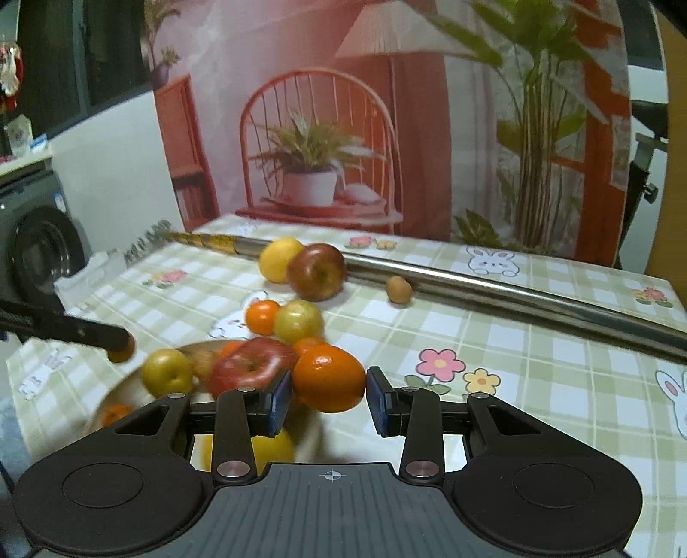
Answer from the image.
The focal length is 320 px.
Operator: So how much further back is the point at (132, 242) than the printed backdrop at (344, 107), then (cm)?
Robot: The point at (132, 242) is farther by 75.2 centimetres.
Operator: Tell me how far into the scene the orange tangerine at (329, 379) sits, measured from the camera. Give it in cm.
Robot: About 13.3 centimetres.
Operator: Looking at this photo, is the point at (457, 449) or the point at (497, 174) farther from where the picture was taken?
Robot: The point at (497, 174), I'd say.
